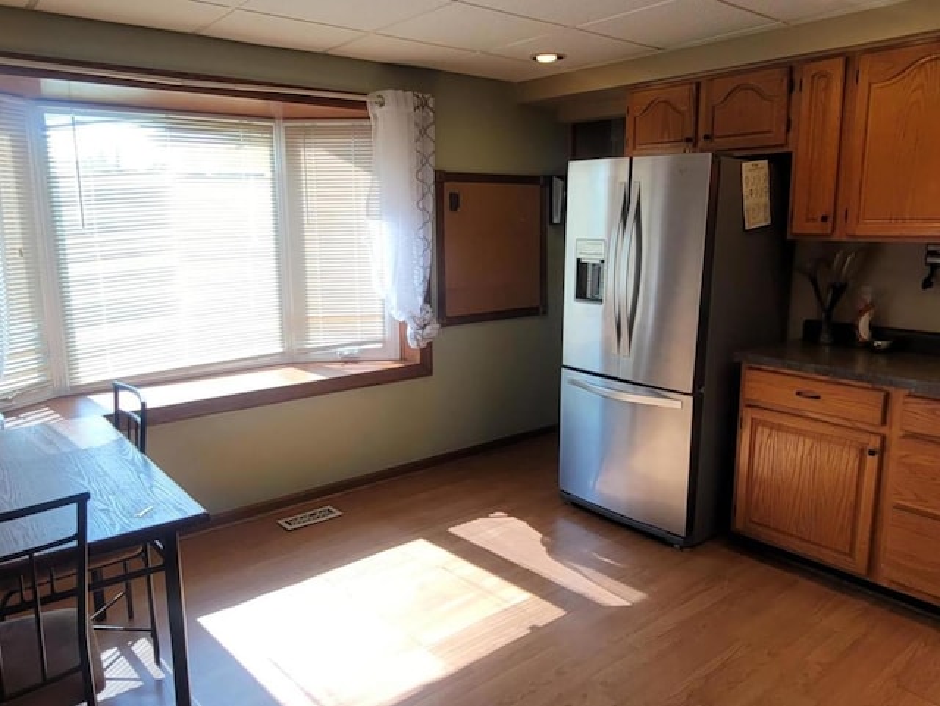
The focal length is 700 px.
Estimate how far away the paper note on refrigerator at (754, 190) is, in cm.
305.9
